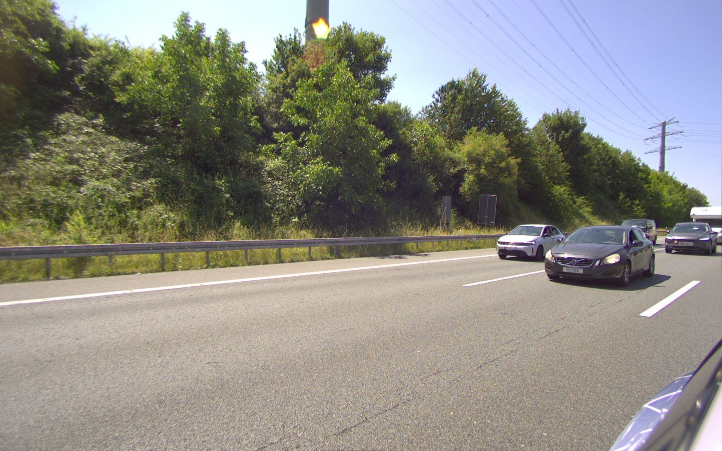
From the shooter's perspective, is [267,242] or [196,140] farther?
[196,140]

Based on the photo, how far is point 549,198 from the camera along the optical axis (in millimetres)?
41088

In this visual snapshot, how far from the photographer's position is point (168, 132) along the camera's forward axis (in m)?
18.7

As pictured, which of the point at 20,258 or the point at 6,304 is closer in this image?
the point at 6,304

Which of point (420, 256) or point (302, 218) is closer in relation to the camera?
point (420, 256)

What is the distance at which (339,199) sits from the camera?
19341 mm

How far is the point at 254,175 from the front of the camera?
805 inches

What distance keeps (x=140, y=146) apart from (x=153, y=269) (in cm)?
851

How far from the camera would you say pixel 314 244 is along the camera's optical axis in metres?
14.9

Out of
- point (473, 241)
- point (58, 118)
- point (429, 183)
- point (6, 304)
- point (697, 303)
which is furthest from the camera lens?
point (429, 183)

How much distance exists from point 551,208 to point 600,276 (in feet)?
129

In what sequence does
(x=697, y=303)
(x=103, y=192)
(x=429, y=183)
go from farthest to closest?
(x=429, y=183) → (x=103, y=192) → (x=697, y=303)

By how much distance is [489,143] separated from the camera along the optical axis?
3034 cm

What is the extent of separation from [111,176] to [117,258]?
540 cm

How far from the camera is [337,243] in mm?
15630

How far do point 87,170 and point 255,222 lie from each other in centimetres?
661

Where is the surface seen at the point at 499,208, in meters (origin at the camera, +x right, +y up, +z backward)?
(11.68, 0.97, -30.42)

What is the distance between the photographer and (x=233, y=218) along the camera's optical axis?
1634cm

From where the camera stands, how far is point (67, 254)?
32.0 feet

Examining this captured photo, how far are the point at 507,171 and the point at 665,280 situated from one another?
72.7 feet

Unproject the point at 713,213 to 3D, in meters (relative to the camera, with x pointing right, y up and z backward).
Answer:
(29.11, 0.60, -30.39)

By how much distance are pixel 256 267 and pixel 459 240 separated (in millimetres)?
13771

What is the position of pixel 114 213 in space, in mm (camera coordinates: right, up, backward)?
(-8435, 248, -13013)
